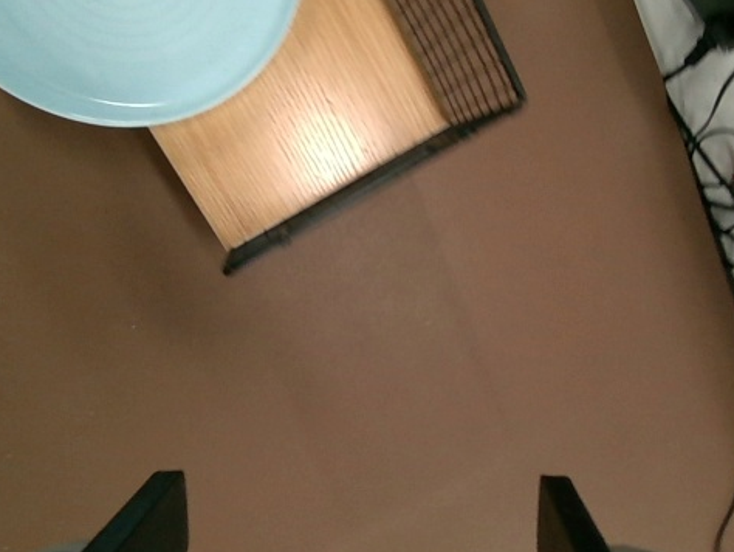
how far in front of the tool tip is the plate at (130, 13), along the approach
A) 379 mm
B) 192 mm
B

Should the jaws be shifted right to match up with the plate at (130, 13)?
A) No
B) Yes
A

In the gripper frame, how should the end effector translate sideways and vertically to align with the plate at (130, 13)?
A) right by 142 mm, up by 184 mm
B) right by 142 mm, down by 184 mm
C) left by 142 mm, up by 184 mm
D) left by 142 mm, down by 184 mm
C

